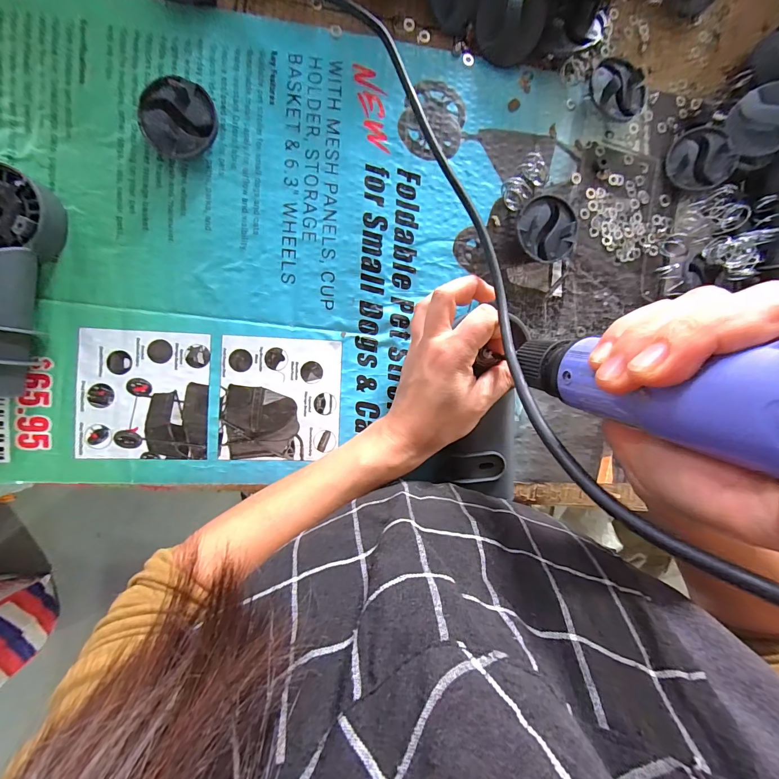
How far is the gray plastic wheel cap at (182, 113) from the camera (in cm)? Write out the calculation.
Opposite edges: (177, 76), (177, 160)
True span ≈ 6.6 cm
Span in the image = 160 − 76 = 84 px
Focal length ≈ 350 px
Distance = focal length × true span / span in the image = 350 × 6.6 / 84 = 27.5 cm
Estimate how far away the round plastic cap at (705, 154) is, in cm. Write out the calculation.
Opposite edges: (664, 158), (738, 158)
True span ≈ 7.1 cm
Span in the image = 738 − 664 = 74 px
Distance = focal length × true span / span in the image = 350 × 7.1 / 74 = 33.6 cm
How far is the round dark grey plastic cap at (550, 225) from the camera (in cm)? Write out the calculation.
Opposite edges: (546, 195), (546, 263)
True span ≈ 6.2 cm
Span in the image = 263 − 195 = 68 px
Distance = focal length × true span / span in the image = 350 × 6.2 / 68 = 31.9 cm
